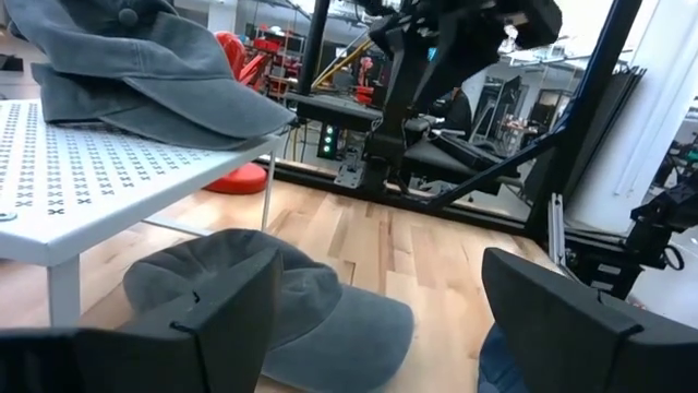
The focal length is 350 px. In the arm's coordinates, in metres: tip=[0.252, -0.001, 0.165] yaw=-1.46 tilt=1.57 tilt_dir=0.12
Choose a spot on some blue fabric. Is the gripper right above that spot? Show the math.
Blue fabric: at (495, 355)
Spot straight below the gripper: below the image
Error right in the image ≈ 0.154 m
Error up in the image ≈ 0.156 m
Image right, in the arm's axes = (cos(yaw), sin(yaw)) = (cos(-1.46), sin(-1.46)) = (0.111, -0.994)
Image up, in the arm's axes = (-sin(yaw), cos(yaw)) = (0.994, 0.111)
Move = error right * image right + error up * image up = 0.154 * (0.111, -0.994) + 0.156 * (0.994, 0.111) = (0.172, -0.136) m
New position = tip + move = (0.252, -0.001) + (0.172, -0.136) = (0.424, -0.137) m
Distance to move = sqrt(0.172^2 + (-0.136)^2) = 0.219 m
Lined up (within 0.02 m)? 0.219 >= 0.02, so no
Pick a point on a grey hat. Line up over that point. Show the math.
Grey hat: at (345, 328)
Spot straight below the gripper: below the image
Error right in the image ≈ 0.015 m
Error up in the image ≈ 0.159 m
Image right, in the arm's axes = (cos(yaw), sin(yaw)) = (cos(-1.46), sin(-1.46)) = (0.111, -0.994)
Image up, in the arm's axes = (-sin(yaw), cos(yaw)) = (0.994, 0.111)
Move = error right * image right + error up * image up = 0.015 * (0.111, -0.994) + 0.159 * (0.994, 0.111) = (0.160, 0.003) m
New position = tip + move = (0.252, -0.001) + (0.160, 0.003) = (0.412, 0.002) m
Distance to move = sqrt(0.160^2 + 0.003^2) = 0.160 m
Lined up before moving (within 0.02 m)? 0.160 >= 0.02, so no
